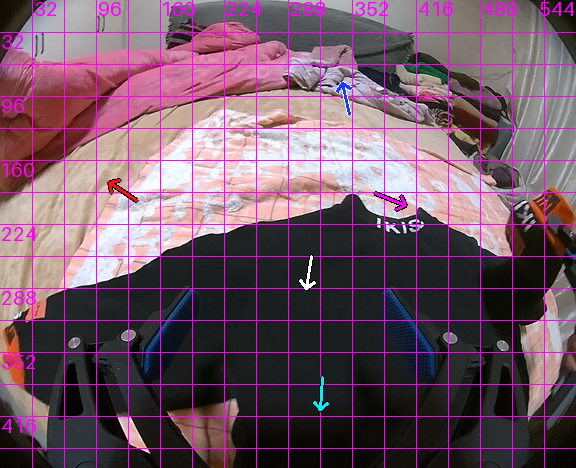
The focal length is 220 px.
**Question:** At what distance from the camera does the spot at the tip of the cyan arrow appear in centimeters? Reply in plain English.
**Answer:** Roughly 13 centimeters.

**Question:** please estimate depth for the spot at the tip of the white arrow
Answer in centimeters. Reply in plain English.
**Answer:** Approximately 20 centimeters.

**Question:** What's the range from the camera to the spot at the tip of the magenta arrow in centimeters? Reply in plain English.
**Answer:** Looks like 33 centimeters.

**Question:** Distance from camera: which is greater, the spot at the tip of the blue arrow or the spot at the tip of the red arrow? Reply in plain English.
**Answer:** The spot at the tip of the blue arrow is more distant.

